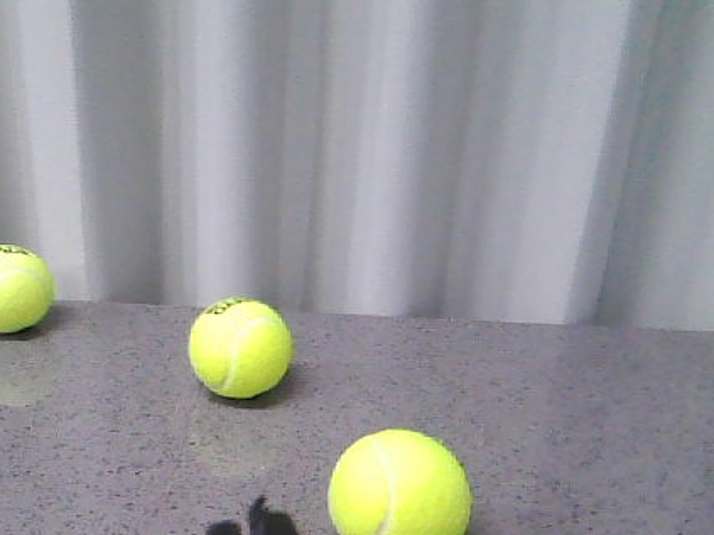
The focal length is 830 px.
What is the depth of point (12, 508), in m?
0.443
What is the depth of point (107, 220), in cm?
67.9
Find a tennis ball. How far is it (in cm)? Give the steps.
Location: (400, 488)
Edge pixels: (329, 499), (471, 499)
Apparent span = 471 - 329 = 142 px
True span ~ 6.5 cm
Depth = focal length * true span / apparent span = 830 * 6.5 / 142 = 38.0 cm
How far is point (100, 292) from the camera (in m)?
0.703
